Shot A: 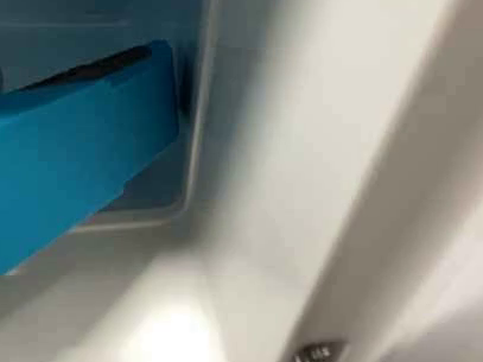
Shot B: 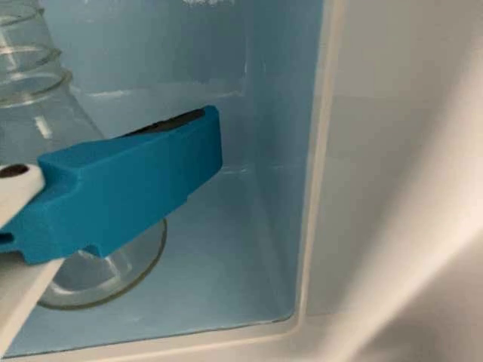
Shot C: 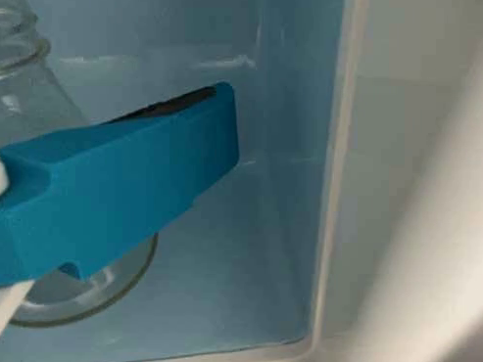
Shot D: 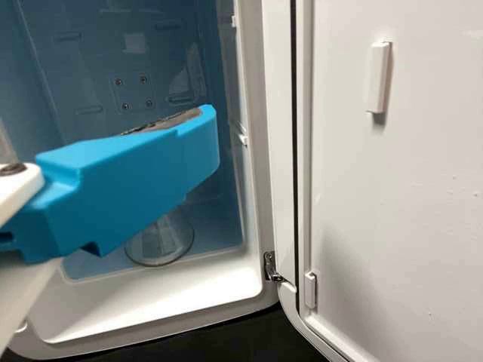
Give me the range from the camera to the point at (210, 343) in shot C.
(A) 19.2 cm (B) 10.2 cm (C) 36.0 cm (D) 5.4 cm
A
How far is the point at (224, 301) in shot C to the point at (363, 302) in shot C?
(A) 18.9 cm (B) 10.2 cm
B
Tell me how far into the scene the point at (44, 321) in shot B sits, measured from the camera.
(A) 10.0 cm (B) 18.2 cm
B
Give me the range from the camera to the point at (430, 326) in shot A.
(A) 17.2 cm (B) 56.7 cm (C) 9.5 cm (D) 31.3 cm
C
